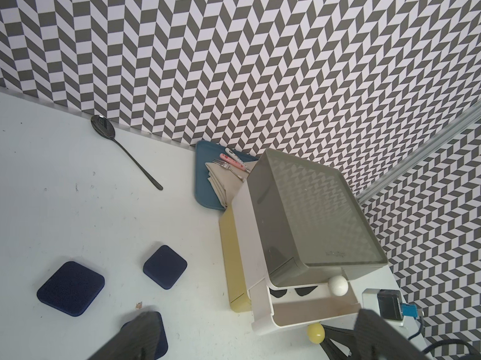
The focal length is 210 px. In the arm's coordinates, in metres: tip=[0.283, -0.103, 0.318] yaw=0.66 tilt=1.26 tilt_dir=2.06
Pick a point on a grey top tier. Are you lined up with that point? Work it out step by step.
Grey top tier: pixel (318, 216)
Going straight down, the gripper lands: below the image
Offset right in the image ≈ 0.177 m
Offset up in the image ≈ 0.179 m
Image right, in the arm's axes = (cos(yaw), sin(yaw)) = (cos(0.66), sin(0.66)) = (0.790, 0.613)
Image up, in the arm's axes = (-sin(yaw), cos(yaw)) = (-0.613, 0.790)
Move = offset right × image right + offset up × image up = 0.177 × (0.790, 0.613) + 0.179 × (-0.613, 0.790) = (0.030, 0.250) m
Goal = tip + move = (0.283, -0.103) + (0.030, 0.250) = (0.313, 0.147) m
Distance to move = √(0.030² + 0.250²) = 0.252 m
Lined up (within 0.02 m)? 0.252 ≥ 0.02, so no
